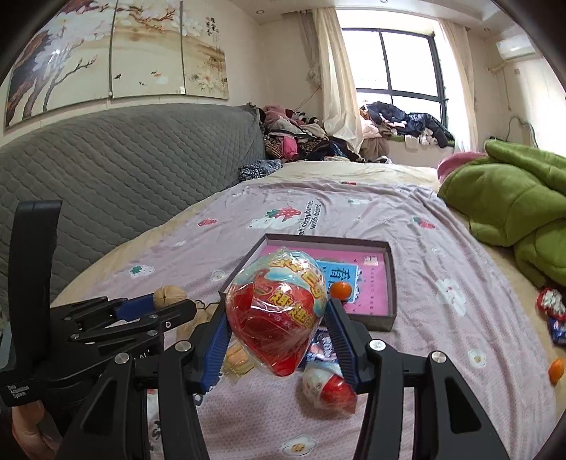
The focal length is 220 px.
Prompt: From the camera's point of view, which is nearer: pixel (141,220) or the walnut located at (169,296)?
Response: the walnut located at (169,296)

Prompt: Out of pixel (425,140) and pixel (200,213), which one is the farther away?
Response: pixel (425,140)

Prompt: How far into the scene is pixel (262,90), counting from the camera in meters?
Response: around 2.13 meters

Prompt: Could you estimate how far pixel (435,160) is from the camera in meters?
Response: around 2.13 meters

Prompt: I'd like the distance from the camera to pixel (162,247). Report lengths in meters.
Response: around 0.59 meters

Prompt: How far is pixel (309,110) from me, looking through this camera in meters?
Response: around 2.32 meters

